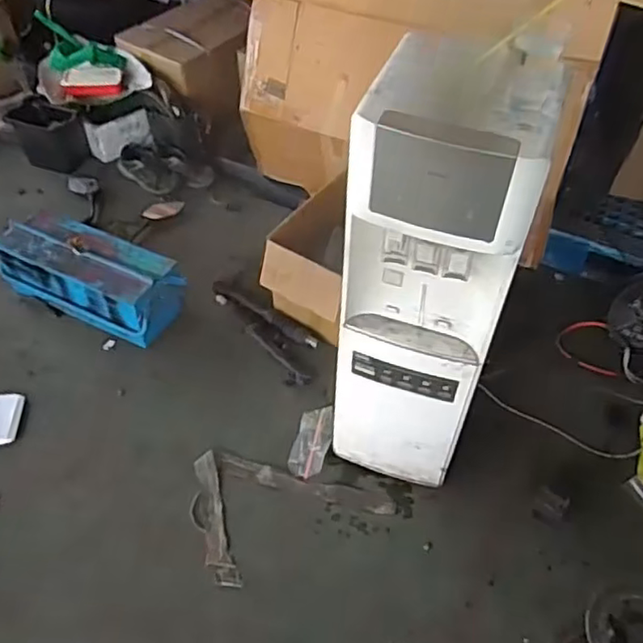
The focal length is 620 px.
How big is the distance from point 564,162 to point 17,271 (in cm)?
165.8

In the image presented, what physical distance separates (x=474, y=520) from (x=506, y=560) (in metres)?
0.121

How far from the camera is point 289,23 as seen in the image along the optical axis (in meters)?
2.104

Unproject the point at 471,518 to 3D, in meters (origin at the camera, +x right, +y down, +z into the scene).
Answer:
(0.385, 0.502, 1.573)

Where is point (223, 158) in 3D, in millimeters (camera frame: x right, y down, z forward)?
(-395, -661, 2570)

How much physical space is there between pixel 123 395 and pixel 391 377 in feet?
2.870

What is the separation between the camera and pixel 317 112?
220.6 cm

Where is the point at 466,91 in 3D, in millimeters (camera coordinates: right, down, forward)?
(230, -365, 979)

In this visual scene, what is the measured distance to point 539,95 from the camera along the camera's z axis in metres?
0.945

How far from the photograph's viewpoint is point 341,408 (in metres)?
1.715

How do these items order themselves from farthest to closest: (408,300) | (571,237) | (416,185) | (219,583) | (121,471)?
(571,237) > (121,471) > (219,583) > (408,300) > (416,185)

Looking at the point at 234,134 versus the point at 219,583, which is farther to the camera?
the point at 234,134

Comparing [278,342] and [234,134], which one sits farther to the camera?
[234,134]

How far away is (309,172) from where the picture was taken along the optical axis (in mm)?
2299

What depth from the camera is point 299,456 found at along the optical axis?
5.703 ft

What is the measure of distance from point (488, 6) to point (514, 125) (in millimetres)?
1059

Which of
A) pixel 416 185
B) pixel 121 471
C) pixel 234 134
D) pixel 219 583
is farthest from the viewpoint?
pixel 234 134

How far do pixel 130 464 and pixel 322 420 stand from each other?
526 mm

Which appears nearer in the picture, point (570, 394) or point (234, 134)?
point (570, 394)

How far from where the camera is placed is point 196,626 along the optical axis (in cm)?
142.8

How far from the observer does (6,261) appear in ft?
6.496

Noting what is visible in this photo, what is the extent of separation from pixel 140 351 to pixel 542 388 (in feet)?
4.188

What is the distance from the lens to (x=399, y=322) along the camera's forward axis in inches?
51.87
